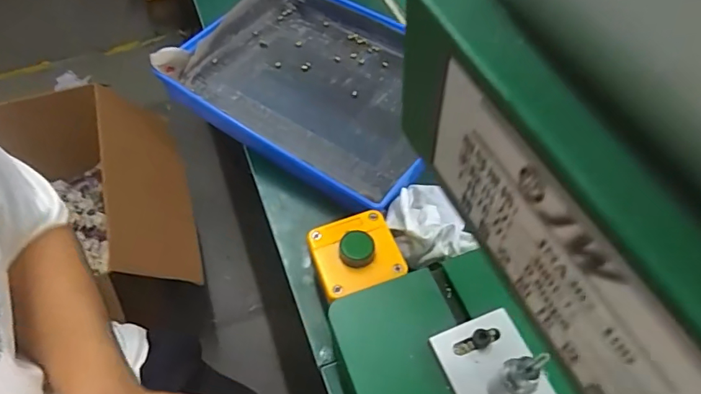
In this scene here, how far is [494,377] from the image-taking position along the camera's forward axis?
0.320 m

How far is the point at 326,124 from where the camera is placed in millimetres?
544

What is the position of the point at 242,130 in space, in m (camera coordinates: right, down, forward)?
(-0.115, -0.070, 0.506)

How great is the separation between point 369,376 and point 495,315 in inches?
3.94

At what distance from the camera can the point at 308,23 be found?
0.641 metres

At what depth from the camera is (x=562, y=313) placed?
89mm

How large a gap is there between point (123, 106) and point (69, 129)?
7.01 inches

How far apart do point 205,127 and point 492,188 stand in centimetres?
134.7

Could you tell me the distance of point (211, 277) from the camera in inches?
48.55

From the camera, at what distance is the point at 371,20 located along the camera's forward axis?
0.611 m

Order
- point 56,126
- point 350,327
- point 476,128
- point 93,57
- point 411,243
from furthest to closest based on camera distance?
1. point 93,57
2. point 56,126
3. point 411,243
4. point 350,327
5. point 476,128

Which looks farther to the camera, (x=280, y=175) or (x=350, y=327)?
(x=280, y=175)

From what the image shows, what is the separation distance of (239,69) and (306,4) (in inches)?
5.39

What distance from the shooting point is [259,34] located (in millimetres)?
633

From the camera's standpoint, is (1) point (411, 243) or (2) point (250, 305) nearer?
(1) point (411, 243)

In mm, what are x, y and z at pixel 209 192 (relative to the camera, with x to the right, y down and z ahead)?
(-394, -13, 1331)

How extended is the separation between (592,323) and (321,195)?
0.426 m

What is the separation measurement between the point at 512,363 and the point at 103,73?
1.841 m

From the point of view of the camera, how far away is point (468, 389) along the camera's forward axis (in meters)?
0.320

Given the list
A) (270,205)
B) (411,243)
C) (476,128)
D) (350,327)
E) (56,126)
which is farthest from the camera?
(56,126)

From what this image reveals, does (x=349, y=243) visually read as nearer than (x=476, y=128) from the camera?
No

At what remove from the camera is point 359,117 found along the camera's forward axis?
55.1 centimetres

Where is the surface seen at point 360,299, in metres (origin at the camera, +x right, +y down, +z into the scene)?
(0.008, 0.079, 0.367)
